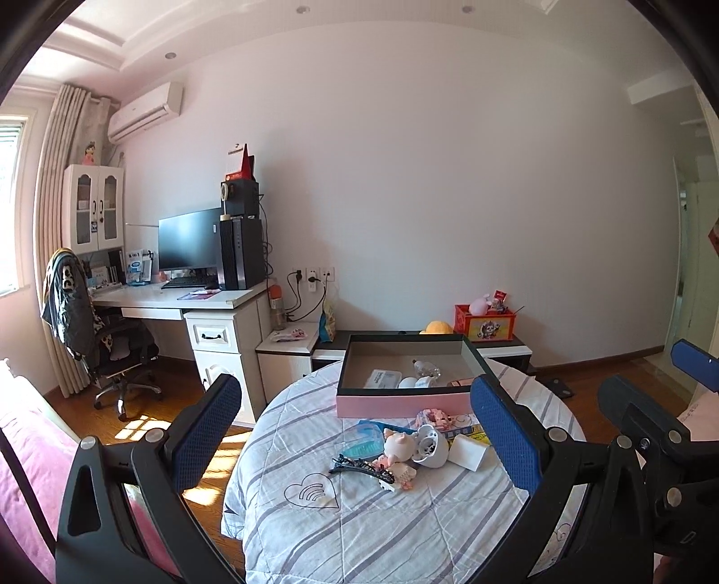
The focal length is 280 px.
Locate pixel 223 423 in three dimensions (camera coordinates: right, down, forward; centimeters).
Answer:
(-4.9, 4.7, 8.7)

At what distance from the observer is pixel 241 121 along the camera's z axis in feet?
4.83

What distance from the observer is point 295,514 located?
0.24 meters

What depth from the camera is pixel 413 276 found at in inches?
63.23

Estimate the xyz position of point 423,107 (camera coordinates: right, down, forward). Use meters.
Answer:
(0.426, -1.159, 1.373)

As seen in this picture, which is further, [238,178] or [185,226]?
[185,226]

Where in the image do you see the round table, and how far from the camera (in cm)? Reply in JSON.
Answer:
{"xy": [315, 530], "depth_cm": 22.1}

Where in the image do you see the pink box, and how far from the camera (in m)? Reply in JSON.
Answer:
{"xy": [400, 404], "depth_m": 0.428}

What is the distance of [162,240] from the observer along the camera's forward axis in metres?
1.52

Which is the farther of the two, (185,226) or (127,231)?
(127,231)

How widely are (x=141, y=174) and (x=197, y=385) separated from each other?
1.75m

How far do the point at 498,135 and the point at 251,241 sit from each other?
163.7cm

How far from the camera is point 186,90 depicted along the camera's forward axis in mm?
1425

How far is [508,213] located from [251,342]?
1.66 metres

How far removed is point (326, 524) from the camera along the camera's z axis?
0.23 meters

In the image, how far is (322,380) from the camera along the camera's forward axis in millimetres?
557

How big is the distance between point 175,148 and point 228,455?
2.07 m

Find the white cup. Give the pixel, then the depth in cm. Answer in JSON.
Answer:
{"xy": [430, 452], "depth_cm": 31.2}

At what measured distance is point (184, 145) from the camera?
5.027 feet
